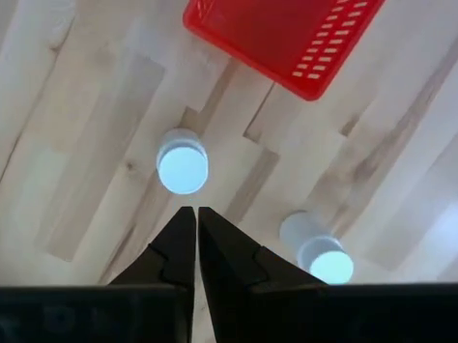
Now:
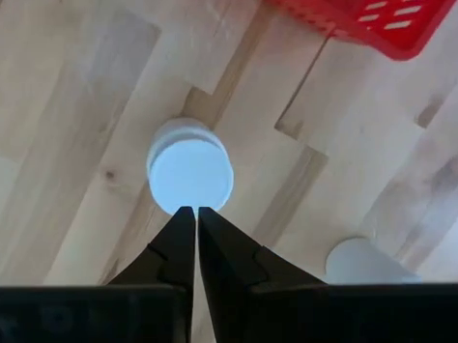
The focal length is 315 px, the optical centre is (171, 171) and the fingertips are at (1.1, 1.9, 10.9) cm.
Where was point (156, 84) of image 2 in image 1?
[162, 105]
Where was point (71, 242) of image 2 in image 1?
[102, 213]
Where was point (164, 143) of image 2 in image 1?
[167, 147]
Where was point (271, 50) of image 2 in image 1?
[240, 84]
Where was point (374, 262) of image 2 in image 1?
[310, 228]
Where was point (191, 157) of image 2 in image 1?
[184, 159]
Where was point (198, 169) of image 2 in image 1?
[189, 164]
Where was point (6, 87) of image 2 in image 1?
[62, 104]
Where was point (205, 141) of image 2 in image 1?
[192, 149]
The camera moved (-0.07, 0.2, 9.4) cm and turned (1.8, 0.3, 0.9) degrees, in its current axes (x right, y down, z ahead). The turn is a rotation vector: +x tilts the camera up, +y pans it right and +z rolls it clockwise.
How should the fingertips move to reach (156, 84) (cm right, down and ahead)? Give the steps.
In image 1: (162, 105)
Lens distortion: small
Without the rotation = (162, 105) rotated by (-1.8, -0.3, -0.9) degrees = (159, 115)
Parallax in y = 115 − 84 = 31 px
Pixels from centre = 115 − 171 = -56 px
Depth = (focal length × move down − pixels from centre × move ahead) / parallax = (315 × 0.2 − (-56) × 9.4) / 31 = (63 − (-526.4)) / 31 = 589.4 / 31 = 19.0 cm
Right of the camera = (x − centre x) × depth / focal length = (156 − 171) × 19.0 / 315 = -0.9 cm
Down from the camera = (y − centre y) × depth / focal length = (84 − 171) × 19.0 / 315 = -5.2 cm
From the fingertips = (right, down, depth) − fingertips = (-0.9, -5.2, 19.0) − (1.1, 1.9, 10.9) = (-2.0, -7.1, 8.1) cm
Is that point where the fingertips would close? no
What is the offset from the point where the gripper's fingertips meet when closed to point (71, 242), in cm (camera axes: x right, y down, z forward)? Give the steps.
In image 1: (102, 213)
Lens distortion: small
Without the rotation = (102, 213) rotated by (-1.8, -0.3, -0.9) degrees = (101, 224)
Parallax in x = 101 − 71 = 30 px
Pixels from centre = 101 − 171 = -70 px
Depth = (focal length × move right − pixels from centre × move ahead) / parallax = (315 × (-0.07) − (-70) × 9.4) / 30 = (-22.05 − (-658)) / 30 = 635.95 / 30 = 21.2 cm
Right of the camera = (x − centre x) × depth / focal length = (71 − 171) × 21.2 / 315 = -6.7 cm
Down from the camera = (y − centre y) × depth / focal length = (242 − 171) × 21.2 / 315 = 4.8 cm
From the fingertips = (right, down, depth) − fingertips = (-6.7, 4.8, 21.2) − (1.1, 1.9, 10.9) = (-7.8, 2.9, 10.3) cm
Is that point where the fingertips would close? no
